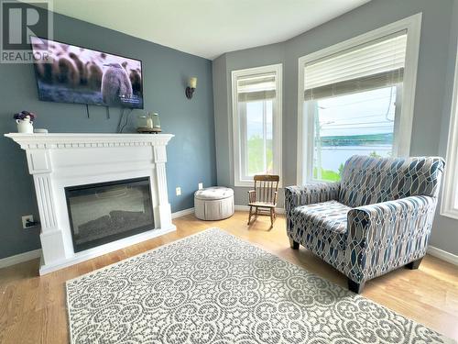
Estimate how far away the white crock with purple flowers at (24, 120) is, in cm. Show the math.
Edge pixels: (24, 110), (24, 133)
Physical size ≈ 19.9 cm
Size in pixels = 133 − 110 = 23 px
Focal length ≈ 210 px
Depth = focal length × physical size / size in pixels = 210 × 19.9 / 23 = 181.7 cm
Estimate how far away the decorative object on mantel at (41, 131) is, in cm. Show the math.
Edge pixels: (33, 130), (48, 130)
Physical size ≈ 12.9 cm
Size in pixels = 48 − 33 = 15 px
Depth = focal length × physical size / size in pixels = 210 × 12.9 / 15 = 180.6 cm
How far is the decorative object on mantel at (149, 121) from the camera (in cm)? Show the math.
Edge pixels: (136, 128), (161, 128)
Physical size ≈ 31.4 cm
Size in pixels = 161 − 136 = 25 px
Depth = focal length × physical size / size in pixels = 210 × 31.4 / 25 = 263.8 cm
